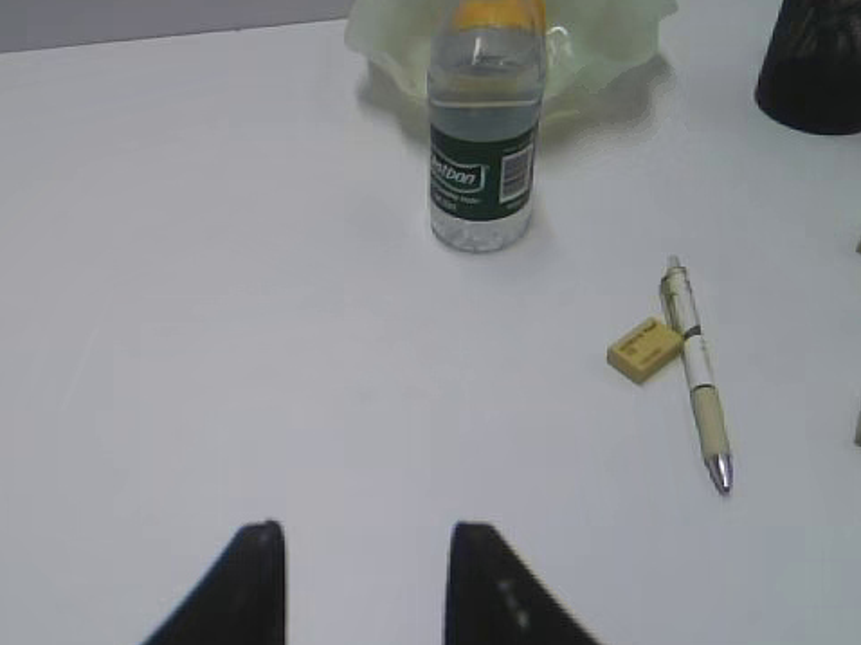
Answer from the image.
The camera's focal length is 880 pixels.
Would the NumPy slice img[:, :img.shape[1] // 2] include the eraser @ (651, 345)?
no
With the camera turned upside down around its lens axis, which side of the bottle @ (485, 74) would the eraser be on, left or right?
left
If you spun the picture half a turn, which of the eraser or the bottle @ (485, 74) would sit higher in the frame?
the eraser
